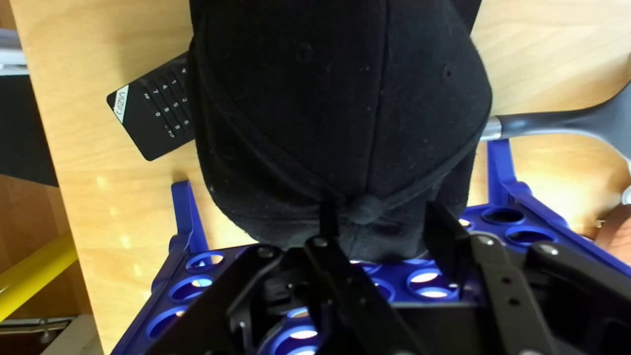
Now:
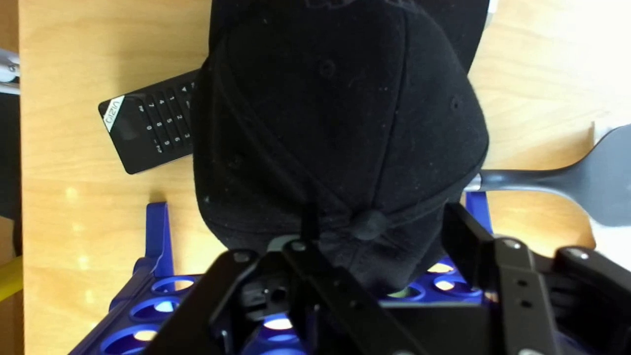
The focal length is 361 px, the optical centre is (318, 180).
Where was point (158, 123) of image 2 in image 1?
[166, 108]
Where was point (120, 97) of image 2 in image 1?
[125, 87]
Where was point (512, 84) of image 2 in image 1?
[537, 12]
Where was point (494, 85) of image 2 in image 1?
[516, 17]
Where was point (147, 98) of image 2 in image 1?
[150, 85]
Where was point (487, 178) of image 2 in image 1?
[508, 124]
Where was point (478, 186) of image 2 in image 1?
[498, 134]
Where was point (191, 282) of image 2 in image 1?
[221, 257]
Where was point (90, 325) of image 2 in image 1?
[143, 295]
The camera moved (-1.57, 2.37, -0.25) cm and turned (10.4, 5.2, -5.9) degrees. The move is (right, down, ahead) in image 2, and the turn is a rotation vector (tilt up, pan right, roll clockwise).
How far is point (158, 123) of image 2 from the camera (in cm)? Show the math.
Match in image 1: (166, 108)
Lens distortion: small
Corrected for the turn = (166, 108) rotated by (-10.4, -5.2, 5.9) degrees = (135, 156)
Parallax in y = 156 − 123 = 33 px
Pixels from centre = 156 − 180 = -24 px
Depth = (focal length × move down − pixels from centre × move ahead) ÷ parallax = (361 × 2.37 − (-24) × (-0.25)) ÷ 33 = (855.57 − 6) ÷ 33 = 849.57 ÷ 33 = 25.7 cm
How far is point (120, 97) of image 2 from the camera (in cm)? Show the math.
Match in image 1: (125, 87)
Lens distortion: small
Corrected for the turn = (125, 87) rotated by (-10.4, -5.2, 5.9) degrees = (96, 130)
Parallax in y = 130 − 97 = 33 px
Pixels from centre = 130 − 180 = -50 px
Depth = (focal length × move down − pixels from centre × move ahead) ÷ parallax = (361 × 2.37 − (-50) × (-0.25)) ÷ 33 = (855.57 − 12.5) ÷ 33 = 843.07 ÷ 33 = 25.5 cm
